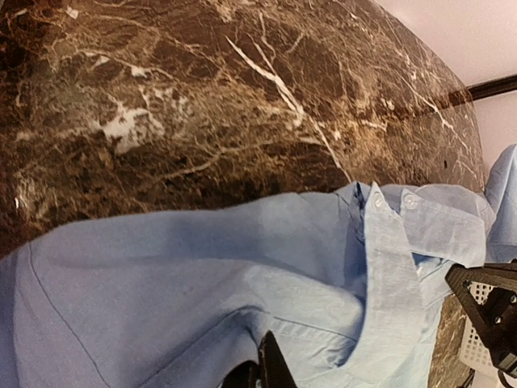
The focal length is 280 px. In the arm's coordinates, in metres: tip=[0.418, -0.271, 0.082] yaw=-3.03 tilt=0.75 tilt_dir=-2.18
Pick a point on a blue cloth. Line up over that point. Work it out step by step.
Blue cloth: at (167, 298)
Going straight down, the gripper lands at: (206, 308)
Gap right in the image ≈ -0.020 m
Gap up in the image ≈ 0.006 m
Image right, in the arm's axes = (cos(yaw), sin(yaw)) = (cos(-3.03), sin(-3.03)) = (-0.994, -0.111)
Image up, in the arm's axes = (-sin(yaw), cos(yaw)) = (0.111, -0.994)
Move = gap right × image right + gap up × image up = -0.020 × (-0.994, -0.111) + 0.006 × (0.111, -0.994) = (0.021, -0.004) m
Goal = tip + move = (0.418, -0.271) + (0.021, -0.004) = (0.439, -0.275) m
Distance to move = √(0.021² + (-0.004)²) = 0.021 m
Lined up before moving (within 0.02 m)? 0.021 ≥ 0.02, so no
